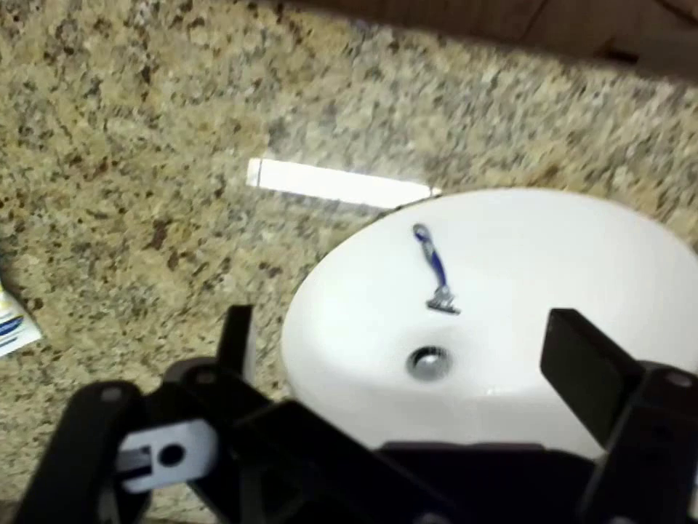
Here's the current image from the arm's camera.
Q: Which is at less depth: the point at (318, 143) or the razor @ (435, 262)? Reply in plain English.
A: For the point at (318, 143) versus the razor @ (435, 262), closer to the camera is the point at (318, 143).
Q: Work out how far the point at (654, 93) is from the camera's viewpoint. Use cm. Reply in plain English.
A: From the lens, the point at (654, 93) is about 42.0 centimeters away.
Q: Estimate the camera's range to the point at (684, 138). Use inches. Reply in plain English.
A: Along the camera's viewing axis, the point at (684, 138) is 17.3 inches out.
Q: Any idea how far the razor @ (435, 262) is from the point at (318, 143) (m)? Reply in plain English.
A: A straight line from the razor @ (435, 262) to the point at (318, 143) would be 0.153 meters long.
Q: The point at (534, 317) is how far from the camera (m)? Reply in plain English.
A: The camera sees the point at (534, 317) at a depth of 0.530 meters.
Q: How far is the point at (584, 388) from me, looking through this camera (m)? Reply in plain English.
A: Looking through the camera, the point at (584, 388) is about 0.143 meters away.
